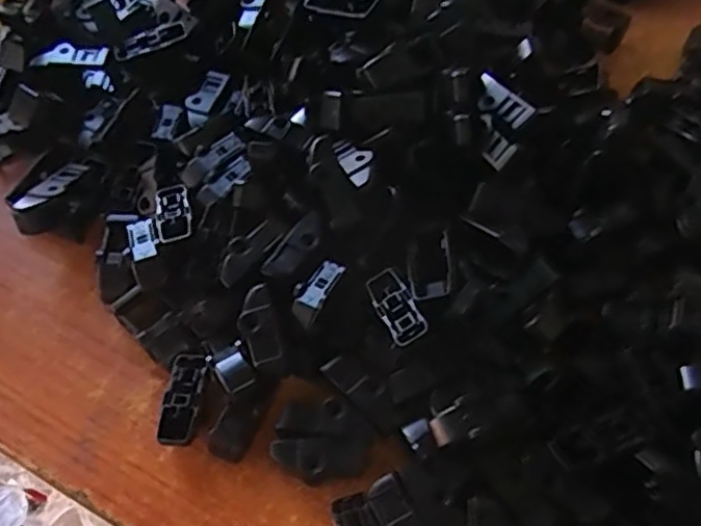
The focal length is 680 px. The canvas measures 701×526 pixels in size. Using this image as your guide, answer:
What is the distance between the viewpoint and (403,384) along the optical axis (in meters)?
0.338

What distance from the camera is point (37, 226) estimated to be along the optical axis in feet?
1.243

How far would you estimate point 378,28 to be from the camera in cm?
43.3

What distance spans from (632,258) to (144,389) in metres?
0.266

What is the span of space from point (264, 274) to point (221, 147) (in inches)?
3.68

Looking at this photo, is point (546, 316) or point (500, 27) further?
point (500, 27)

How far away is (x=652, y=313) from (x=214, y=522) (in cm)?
24.3

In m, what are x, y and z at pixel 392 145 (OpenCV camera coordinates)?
(0.023, -0.066, 0.379)

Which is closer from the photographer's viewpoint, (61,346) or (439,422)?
(439,422)

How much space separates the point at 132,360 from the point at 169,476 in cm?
6.7

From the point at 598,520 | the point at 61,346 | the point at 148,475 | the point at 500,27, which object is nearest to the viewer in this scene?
the point at 598,520

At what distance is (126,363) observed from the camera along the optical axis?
36.3cm

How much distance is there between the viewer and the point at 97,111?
16.95 inches

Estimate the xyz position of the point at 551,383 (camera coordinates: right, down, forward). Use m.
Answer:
(0.099, 0.059, 0.335)

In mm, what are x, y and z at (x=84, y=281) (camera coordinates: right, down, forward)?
(-153, 10, 391)

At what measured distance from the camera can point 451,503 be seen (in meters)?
0.307

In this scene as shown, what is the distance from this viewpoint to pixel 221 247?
359 mm

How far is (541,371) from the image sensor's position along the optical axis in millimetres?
339

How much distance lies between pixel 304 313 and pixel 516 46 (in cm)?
21.9

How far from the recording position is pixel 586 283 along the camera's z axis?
359 millimetres

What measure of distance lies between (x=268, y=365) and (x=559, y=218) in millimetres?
171

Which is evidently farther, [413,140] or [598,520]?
[413,140]

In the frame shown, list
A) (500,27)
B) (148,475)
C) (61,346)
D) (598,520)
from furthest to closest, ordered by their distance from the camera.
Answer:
(500,27), (61,346), (148,475), (598,520)
